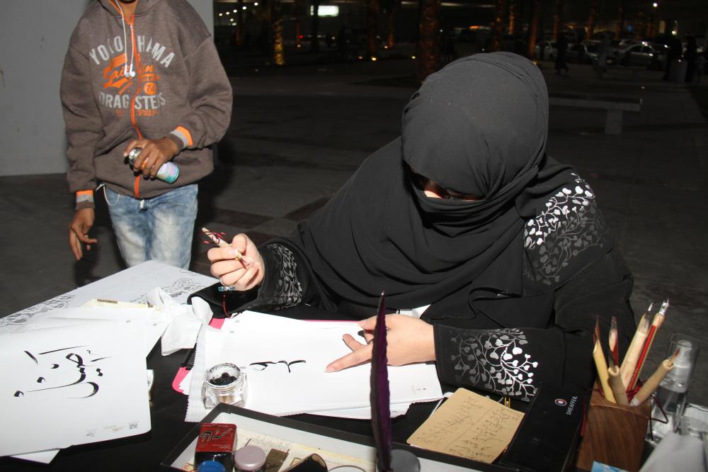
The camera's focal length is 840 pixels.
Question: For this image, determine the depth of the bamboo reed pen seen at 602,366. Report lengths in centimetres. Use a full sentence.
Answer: Seen from the camera, the bamboo reed pen seen at 602,366 lies at a depth of 105.6 centimeters.

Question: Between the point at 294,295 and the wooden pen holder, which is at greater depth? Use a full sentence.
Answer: Comparing the point at 294,295 with the wooden pen holder, the object at greater depth is the point at 294,295.

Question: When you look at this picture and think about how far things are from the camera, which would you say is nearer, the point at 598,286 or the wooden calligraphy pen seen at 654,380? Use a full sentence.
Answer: Of the point at 598,286 and the wooden calligraphy pen seen at 654,380, the one in front from the camera's view is the wooden calligraphy pen seen at 654,380.

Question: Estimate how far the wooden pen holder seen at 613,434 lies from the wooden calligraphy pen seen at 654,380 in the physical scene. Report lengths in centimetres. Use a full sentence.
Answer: The real-world distance between the wooden calligraphy pen seen at 654,380 and the wooden pen holder seen at 613,434 is approximately 8.8 centimeters.

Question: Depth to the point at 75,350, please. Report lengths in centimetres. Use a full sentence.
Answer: The image puts the point at 75,350 at a depth of 126.2 centimeters.

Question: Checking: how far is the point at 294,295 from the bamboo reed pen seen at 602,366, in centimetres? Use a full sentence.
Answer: Going straight from the point at 294,295 to the bamboo reed pen seen at 602,366 covers 62.2 centimeters.

